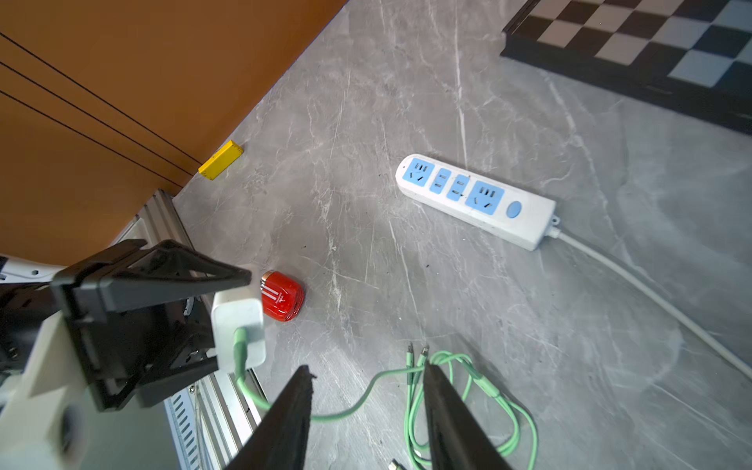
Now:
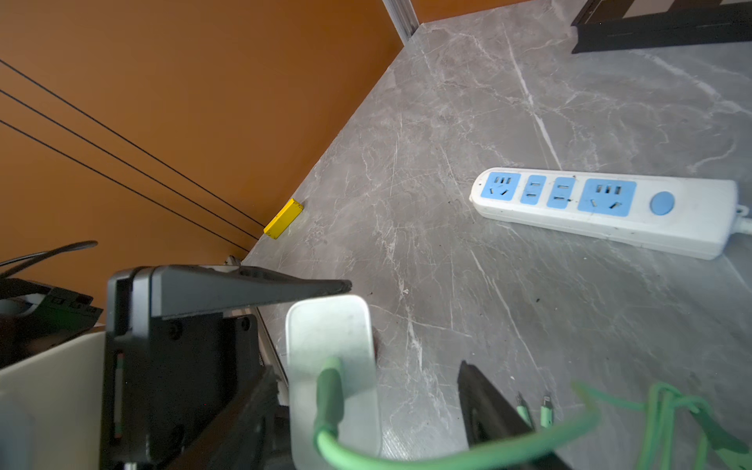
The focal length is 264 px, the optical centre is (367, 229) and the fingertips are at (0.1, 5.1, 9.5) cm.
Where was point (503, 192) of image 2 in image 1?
[419, 178]
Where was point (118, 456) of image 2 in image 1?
[100, 376]
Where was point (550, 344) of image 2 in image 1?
[428, 297]
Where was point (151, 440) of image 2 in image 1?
[124, 366]
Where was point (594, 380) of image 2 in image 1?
[448, 322]
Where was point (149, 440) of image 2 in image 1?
[123, 367]
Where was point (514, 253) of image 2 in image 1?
[420, 228]
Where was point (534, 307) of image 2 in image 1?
[424, 270]
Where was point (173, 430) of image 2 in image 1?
[136, 358]
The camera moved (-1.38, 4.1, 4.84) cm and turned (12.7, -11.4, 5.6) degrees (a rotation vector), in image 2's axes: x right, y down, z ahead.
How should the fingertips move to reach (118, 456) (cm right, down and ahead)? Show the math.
Match in image 1: (100, 376)
Lens distortion: small
Without the rotation = (100, 376) rotated by (-12.7, 11.4, -5.6) degrees = (175, 455)
Disparity in x = 175 − 118 = 57 px
Pixels from centre = 175 − 367 = -192 px
Depth = (focal length × move right − pixels from centre × move ahead) ÷ disparity = (264 × (-1.38) − (-192) × 4.84) ÷ 57 = (-364.32 − (-929.28)) ÷ 57 = 564.96 ÷ 57 = 9.9 cm
Right of the camera ≈ -9.4 cm
Down from the camera ≈ 7.9 cm
From the fingertips = (right, down, depth) − fingertips = (-9.4, 7.9, 9.9) − (0.1, 5.1, 9.5) = (-9.5, 2.8, 0.4) cm
Between the fingers? no
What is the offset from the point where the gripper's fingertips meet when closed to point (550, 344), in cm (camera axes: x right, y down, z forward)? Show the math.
Match in image 1: (428, 297)
Lens distortion: small
Without the rotation = (428, 297) rotated by (-12.7, 11.4, -5.6) degrees = (506, 362)
Disparity in x = 506 − 550 = -44 px
Pixels from centre = 506 − 367 = 139 px
Depth = (focal length × move right − pixels from centre × move ahead) ÷ disparity = (264 × (-1.38) − 139 × 4.84) ÷ (-44) = (-364.32 − 672.76) ÷ (-44) = -1037.08 ÷ (-44) = 23.6 cm
Right of the camera ≈ 16.4 cm
Down from the camera ≈ 9.6 cm
From the fingertips = (right, down, depth) − fingertips = (16.4, 9.6, 23.6) − (0.1, 5.1, 9.5) = (16.3, 4.5, 14.1) cm
Between the fingers? no
